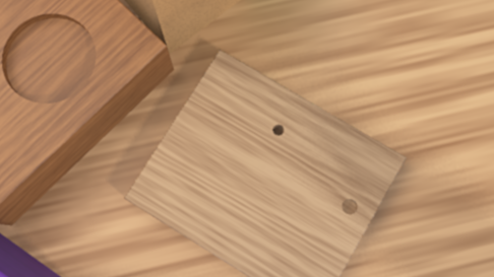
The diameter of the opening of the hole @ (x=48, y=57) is 0.039 m.
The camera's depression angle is 79 degrees.
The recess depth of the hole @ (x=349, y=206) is 0.003 m.
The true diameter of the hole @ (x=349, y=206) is 0.007 m.
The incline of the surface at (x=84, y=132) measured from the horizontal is 90 degrees.
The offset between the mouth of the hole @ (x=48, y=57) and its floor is 0.005 m.
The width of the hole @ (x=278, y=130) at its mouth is 0.005 m.
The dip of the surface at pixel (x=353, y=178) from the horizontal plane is 0 degrees.
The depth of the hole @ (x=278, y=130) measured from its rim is 0.008 m.
